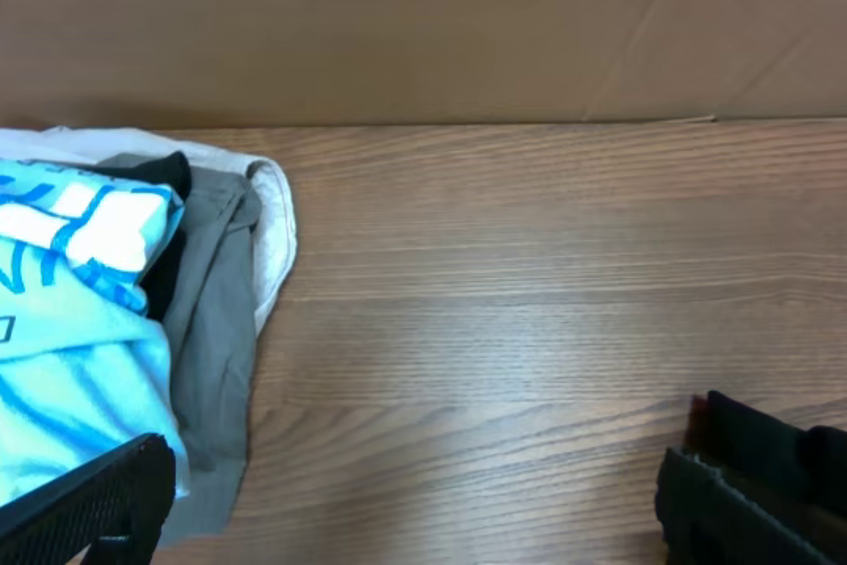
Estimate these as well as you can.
Query: Sideways, where's the grey garment @ column 209, row 313 compared to the fingertips in cm? Roughly is fine. Reply in plain English.
Result: Best guess: 14 centimetres left.
Query: From the wrist camera view, how far is the cloth @ column 43, row 355 from the fingertips in cm? Roughly is fine. Reply in plain English.
Result: 23 centimetres in a straight line.
Query: The grey garment @ column 209, row 313 is how far from the camera in cm? Roughly is fine. Reply in plain English.
Result: Around 34 centimetres.
